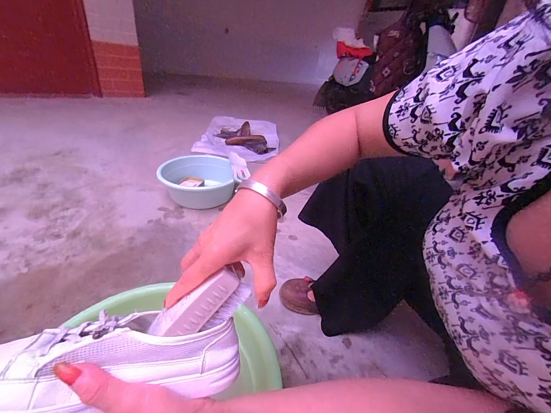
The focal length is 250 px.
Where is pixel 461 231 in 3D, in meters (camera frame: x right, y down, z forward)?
(0.171, 0.023, 0.232)

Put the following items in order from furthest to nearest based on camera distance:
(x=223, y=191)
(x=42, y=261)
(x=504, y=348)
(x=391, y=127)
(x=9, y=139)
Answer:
(x=9, y=139) → (x=223, y=191) → (x=42, y=261) → (x=391, y=127) → (x=504, y=348)

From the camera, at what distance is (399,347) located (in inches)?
22.10

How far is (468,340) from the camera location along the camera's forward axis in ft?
0.662

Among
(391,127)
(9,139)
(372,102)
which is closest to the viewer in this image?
(391,127)

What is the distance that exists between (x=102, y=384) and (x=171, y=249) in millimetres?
632

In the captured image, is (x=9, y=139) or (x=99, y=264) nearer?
(x=99, y=264)

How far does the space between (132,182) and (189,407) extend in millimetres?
1119

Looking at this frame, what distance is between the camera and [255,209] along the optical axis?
0.228m

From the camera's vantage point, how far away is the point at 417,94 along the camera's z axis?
0.242 metres

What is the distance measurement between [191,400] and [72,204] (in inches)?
38.64

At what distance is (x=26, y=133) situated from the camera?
4.651ft

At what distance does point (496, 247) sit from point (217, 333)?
0.794 ft

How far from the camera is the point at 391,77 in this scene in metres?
2.408

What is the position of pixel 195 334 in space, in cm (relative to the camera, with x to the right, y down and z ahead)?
(-7.2, 11.5, 22.9)

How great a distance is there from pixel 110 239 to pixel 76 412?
0.704 meters

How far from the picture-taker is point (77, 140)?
1520mm

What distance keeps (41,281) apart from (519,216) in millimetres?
913

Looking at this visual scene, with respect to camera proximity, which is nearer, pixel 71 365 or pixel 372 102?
pixel 71 365

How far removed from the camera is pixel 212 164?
115.9 cm

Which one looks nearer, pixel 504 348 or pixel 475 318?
pixel 504 348

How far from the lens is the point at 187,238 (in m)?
0.852

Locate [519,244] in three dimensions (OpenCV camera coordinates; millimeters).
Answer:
(174, 27, 180)
